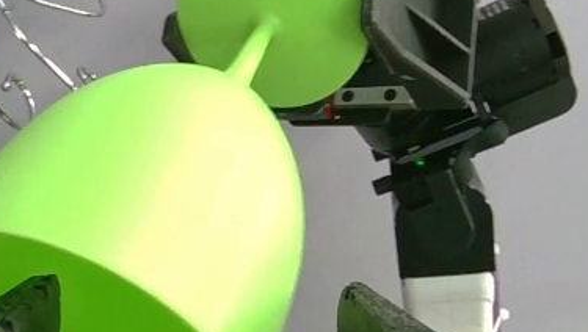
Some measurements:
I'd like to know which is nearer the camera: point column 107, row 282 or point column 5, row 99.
point column 107, row 282
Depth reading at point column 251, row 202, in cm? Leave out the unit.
14.3
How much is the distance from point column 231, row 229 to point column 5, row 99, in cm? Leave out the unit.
68.4
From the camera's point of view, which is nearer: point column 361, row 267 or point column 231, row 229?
point column 231, row 229
